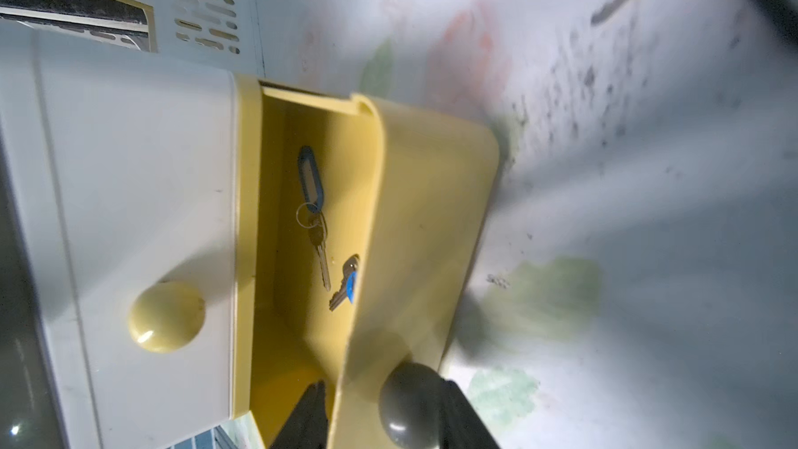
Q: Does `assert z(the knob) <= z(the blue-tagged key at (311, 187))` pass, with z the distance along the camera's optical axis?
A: yes
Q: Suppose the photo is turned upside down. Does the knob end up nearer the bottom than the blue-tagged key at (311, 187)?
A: no
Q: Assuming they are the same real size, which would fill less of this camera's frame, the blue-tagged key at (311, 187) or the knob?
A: the blue-tagged key
